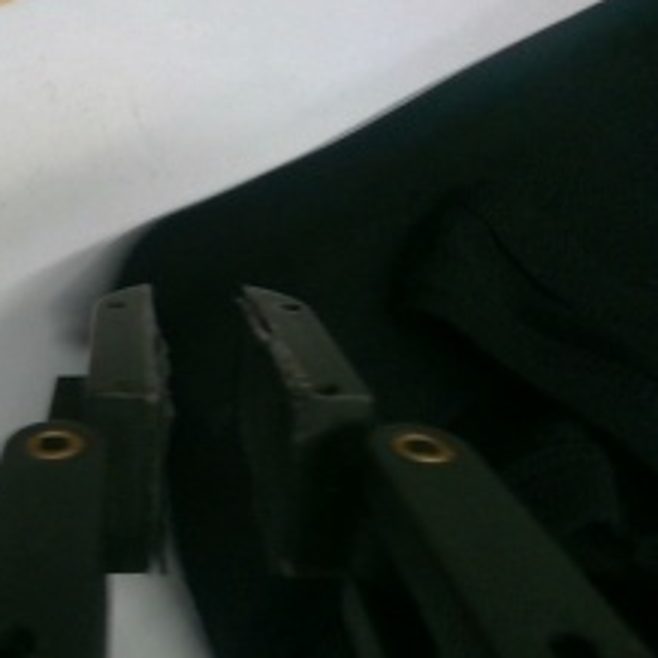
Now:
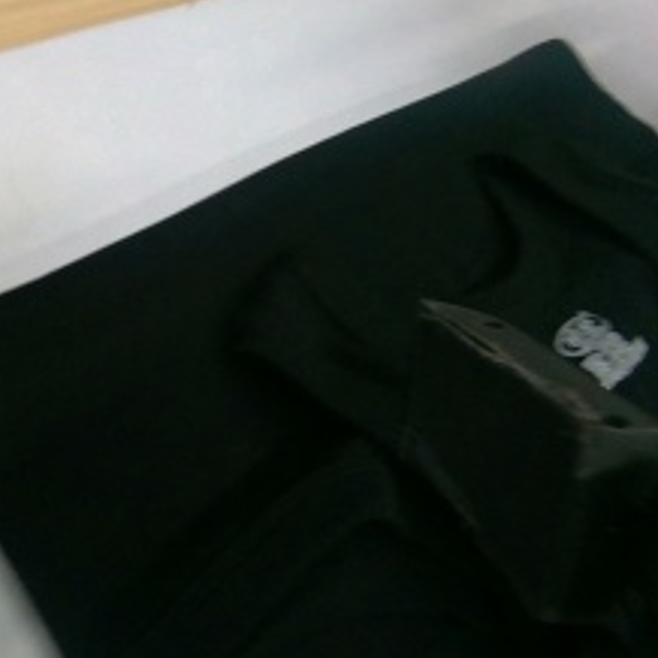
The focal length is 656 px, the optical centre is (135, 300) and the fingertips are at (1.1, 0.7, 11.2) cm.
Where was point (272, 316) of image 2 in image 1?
[449, 267]
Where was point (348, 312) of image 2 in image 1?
[542, 261]
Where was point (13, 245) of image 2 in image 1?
[143, 183]
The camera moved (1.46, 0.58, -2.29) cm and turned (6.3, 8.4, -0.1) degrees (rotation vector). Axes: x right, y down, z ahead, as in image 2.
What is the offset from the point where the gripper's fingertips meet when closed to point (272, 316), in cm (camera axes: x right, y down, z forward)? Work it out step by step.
Same point in image 1: (449, 267)
Lens distortion: small
With the camera's turn undone = (449, 267) rotated by (-6.3, -8.4, 0.1) degrees = (338, 340)
Shift in x = 338 - 272 = 66 px
Pixels from centre = 338 - 135 = 203 px
Depth = (focal length * move right - pixels from centre * move ahead) / shift = (656 * 1.46 - 203 * (-2.29)) / 66 = (957.76 - (-464.87)) / 66 = 1422.63 / 66 = 21.6 cm
Right of the camera = (x - centre x) * depth / focal length = (272 - 135) * 21.6 / 656 = 4.5 cm
Down from the camera = (y - centre y) * depth / focal length = (316 - 300) * 21.6 / 656 = 0.5 cm
From the fingertips = (right, down, depth) - fingertips = (4.5, 0.5, 21.6) - (1.1, 0.7, 11.2) = (3.4, -0.2, 10.4) cm
Would the fingertips close on that exact spot? no
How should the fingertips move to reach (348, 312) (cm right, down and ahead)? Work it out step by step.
Same point in image 1: (542, 261)
Lens distortion: small
With the camera's turn undone = (542, 261) rotated by (-6.3, -8.4, 0.1) degrees = (419, 334)
Shift in x = 419 - 348 = 71 px
Pixels from centre = 419 - 135 = 284 px
Depth = (focal length * move right - pixels from centre * move ahead) / shift = (656 * 1.46 - 284 * (-2.29)) / 71 = (957.76 - (-650.36)) / 71 = 1608.12 / 71 = 22.6 cm
Right of the camera = (x - centre x) * depth / focal length = (348 - 135) * 22.6 / 656 = 7.3 cm
Down from the camera = (y - centre y) * depth / focal length = (312 - 300) * 22.6 / 656 = 0.4 cm
From the fingertips = (right, down, depth) - fingertips = (7.3, 0.4, 22.6) - (1.1, 0.7, 11.2) = (6.2, -0.3, 11.4) cm
Would the fingertips close on that exact spot? no
